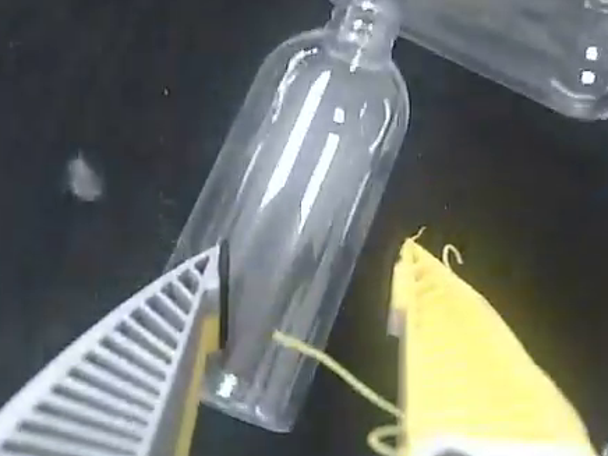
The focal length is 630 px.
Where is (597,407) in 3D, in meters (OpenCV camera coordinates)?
(0.083, 0.051, 0.187)

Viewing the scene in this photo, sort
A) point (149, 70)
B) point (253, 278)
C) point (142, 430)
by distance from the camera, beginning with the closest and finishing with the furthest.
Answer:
point (142, 430) < point (253, 278) < point (149, 70)

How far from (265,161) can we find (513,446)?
0.09 meters

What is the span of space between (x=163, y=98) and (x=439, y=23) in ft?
0.26

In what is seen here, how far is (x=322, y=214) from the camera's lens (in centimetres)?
15.1

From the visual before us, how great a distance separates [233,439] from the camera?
16.8 centimetres

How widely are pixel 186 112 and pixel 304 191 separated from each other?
5.2 centimetres

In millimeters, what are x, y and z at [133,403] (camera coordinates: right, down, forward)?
(-24, 24, 90)

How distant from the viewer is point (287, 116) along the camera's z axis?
15.4 centimetres

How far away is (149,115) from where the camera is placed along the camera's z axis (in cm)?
17.9

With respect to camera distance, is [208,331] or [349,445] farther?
[349,445]

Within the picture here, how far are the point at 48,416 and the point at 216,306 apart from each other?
0.129ft

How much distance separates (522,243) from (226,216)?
0.09 m

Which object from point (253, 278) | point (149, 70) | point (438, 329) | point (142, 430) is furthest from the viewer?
point (149, 70)

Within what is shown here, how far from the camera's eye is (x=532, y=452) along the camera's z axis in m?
0.08

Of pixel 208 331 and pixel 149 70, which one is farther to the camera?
pixel 149 70

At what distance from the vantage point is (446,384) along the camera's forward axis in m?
0.10

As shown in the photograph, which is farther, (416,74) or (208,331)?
(416,74)

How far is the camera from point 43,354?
0.537 feet

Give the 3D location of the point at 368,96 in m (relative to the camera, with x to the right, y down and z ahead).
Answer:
(0.016, -0.033, 0.156)

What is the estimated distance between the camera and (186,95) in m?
0.18

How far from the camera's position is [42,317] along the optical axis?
165 millimetres
